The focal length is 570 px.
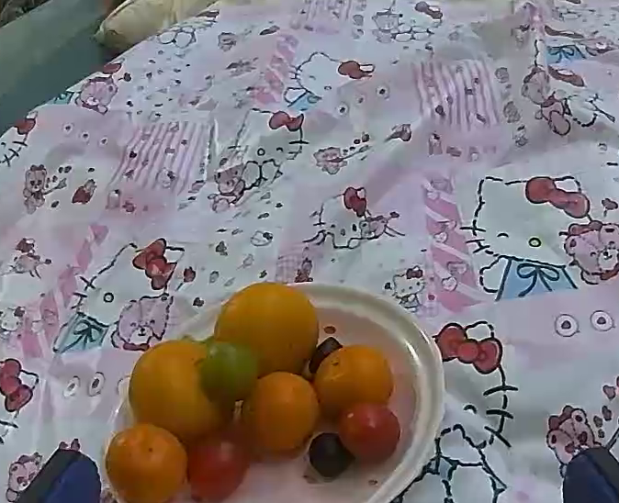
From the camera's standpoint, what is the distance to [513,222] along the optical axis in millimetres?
394

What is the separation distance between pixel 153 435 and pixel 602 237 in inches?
12.02

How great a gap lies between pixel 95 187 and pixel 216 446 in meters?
0.356

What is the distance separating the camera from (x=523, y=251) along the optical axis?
0.368 metres

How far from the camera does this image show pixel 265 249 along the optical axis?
42.0 cm

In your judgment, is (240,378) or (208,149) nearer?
(240,378)

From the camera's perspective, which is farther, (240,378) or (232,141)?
(232,141)

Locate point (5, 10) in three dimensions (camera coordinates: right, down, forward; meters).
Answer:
(-0.511, -0.413, 0.795)

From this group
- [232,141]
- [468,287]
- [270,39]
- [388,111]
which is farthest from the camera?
[270,39]

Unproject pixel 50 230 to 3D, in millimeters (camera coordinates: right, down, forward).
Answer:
(-257, -24, 520)

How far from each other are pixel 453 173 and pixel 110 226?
0.318m

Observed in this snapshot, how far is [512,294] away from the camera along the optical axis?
335mm

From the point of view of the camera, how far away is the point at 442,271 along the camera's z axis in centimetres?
37.3

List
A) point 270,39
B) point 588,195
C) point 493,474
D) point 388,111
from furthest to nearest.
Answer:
1. point 270,39
2. point 388,111
3. point 588,195
4. point 493,474

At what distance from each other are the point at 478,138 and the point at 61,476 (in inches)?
18.34

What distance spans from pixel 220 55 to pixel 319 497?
2.012 feet

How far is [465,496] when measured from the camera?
0.803 feet

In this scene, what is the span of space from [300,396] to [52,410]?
183 millimetres

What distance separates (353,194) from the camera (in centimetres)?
43.9

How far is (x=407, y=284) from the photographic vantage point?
37.3 cm

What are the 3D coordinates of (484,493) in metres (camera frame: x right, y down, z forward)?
(0.083, 0.115, 0.244)

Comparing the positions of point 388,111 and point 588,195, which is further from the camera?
point 388,111

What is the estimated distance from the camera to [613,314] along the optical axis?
294 mm
